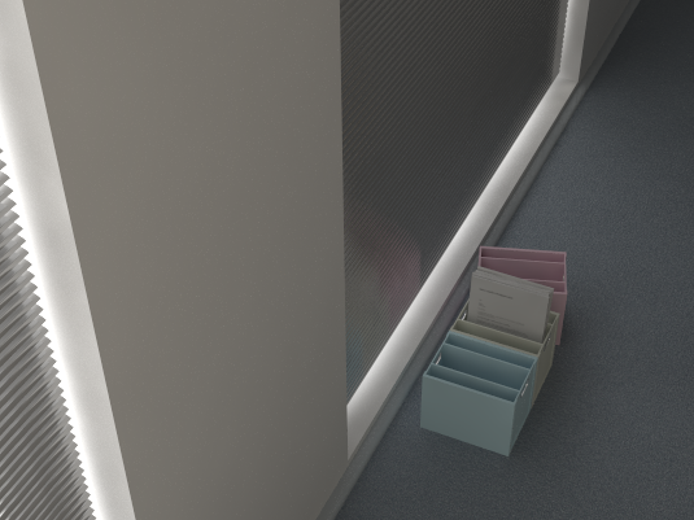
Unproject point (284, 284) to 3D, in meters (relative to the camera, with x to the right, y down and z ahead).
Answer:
(-0.12, 0.05, 2.19)

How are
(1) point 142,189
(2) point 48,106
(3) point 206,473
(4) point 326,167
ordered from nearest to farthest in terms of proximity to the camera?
(2) point 48,106, (1) point 142,189, (3) point 206,473, (4) point 326,167

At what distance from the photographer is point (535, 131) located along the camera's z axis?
401cm

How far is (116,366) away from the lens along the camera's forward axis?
1.68 m

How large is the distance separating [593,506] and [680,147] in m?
1.66

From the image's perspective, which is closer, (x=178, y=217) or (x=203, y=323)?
(x=178, y=217)

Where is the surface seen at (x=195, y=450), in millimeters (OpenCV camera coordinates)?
(-267, 336, 2014)

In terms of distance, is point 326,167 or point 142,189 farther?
point 326,167

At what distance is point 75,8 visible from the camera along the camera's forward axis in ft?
4.51

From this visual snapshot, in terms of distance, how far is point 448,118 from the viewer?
312 cm

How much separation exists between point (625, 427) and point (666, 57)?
1.98 m

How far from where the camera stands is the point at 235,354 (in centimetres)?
206

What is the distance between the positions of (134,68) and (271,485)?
1.16 m

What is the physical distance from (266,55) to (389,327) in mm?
1392

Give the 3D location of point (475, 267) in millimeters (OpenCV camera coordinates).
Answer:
(390, 24, 3492)

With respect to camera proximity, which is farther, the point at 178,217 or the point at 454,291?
the point at 454,291

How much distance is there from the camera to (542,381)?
314 cm

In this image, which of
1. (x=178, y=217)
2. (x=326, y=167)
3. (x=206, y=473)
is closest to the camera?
(x=178, y=217)

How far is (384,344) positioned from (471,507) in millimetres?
536

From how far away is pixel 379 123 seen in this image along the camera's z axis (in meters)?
2.63

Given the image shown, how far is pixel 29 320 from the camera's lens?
1.56 meters

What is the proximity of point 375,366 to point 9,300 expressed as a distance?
173 cm

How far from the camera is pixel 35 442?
5.41 feet
